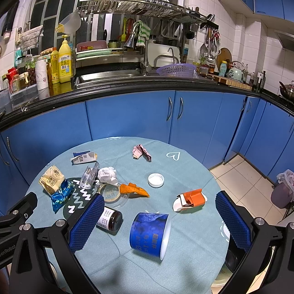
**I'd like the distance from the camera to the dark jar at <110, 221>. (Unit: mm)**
around 216 millimeters

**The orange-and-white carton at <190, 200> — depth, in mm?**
around 281 millimeters

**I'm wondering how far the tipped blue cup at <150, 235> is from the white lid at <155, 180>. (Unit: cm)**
around 18.1 centimeters

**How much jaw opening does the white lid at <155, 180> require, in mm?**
around 41 millimeters

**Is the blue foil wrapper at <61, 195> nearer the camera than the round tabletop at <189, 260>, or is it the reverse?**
the round tabletop

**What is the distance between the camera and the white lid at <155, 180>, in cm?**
around 35.0 centimeters

